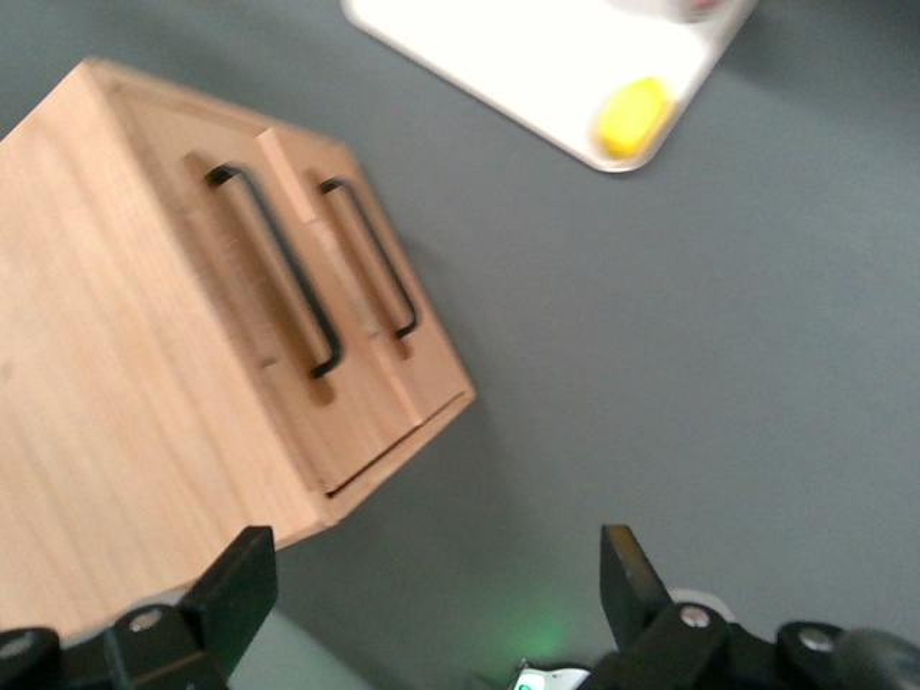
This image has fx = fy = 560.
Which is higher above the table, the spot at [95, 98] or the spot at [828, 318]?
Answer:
spot at [95, 98]
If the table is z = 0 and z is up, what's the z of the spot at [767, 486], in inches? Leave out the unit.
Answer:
0.0
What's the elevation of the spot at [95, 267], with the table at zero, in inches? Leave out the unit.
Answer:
13.2
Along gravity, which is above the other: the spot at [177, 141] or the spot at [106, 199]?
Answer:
spot at [106, 199]
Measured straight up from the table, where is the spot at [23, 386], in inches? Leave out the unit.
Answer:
13.2
